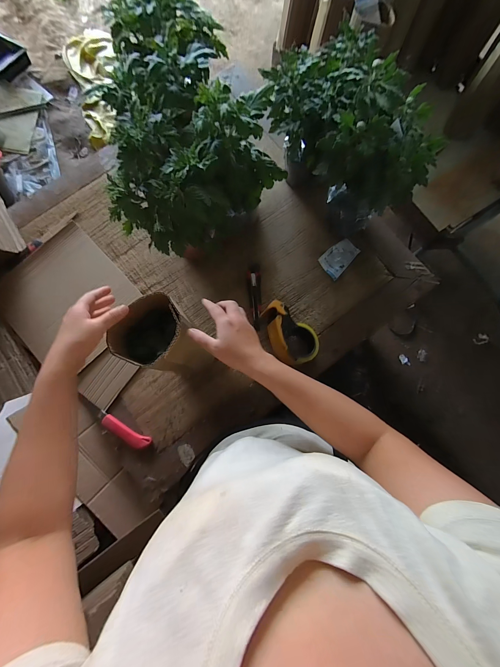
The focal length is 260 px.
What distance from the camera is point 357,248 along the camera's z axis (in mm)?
752

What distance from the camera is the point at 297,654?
145mm

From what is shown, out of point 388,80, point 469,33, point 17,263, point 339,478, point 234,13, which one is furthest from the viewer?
point 234,13

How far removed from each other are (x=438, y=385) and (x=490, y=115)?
1.18 m

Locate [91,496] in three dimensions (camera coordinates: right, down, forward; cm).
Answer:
(-40.8, 41.9, 66.7)

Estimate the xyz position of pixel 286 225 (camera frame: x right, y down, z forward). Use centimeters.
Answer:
(11.0, -32.5, 77.9)

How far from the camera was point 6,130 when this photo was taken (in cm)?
151.0

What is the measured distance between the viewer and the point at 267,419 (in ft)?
2.25

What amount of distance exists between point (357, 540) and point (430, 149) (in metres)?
0.68

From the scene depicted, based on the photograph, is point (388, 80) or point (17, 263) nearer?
point (388, 80)

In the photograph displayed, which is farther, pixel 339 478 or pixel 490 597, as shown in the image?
pixel 339 478

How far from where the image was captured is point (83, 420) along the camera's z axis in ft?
2.33

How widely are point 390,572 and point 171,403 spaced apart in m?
0.63

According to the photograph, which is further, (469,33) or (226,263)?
(469,33)

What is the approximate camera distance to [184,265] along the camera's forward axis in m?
0.78

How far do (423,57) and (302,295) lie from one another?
1.18m

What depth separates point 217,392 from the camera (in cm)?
68.8

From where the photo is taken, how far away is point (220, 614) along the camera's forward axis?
0.15m

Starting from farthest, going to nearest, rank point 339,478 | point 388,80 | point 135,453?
1. point 135,453
2. point 388,80
3. point 339,478

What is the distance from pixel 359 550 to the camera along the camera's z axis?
6.82 inches

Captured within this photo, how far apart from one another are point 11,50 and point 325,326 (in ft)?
7.75

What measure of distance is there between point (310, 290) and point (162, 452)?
1.984ft

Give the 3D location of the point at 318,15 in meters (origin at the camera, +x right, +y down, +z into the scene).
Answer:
(0.219, -1.011, 0.824)
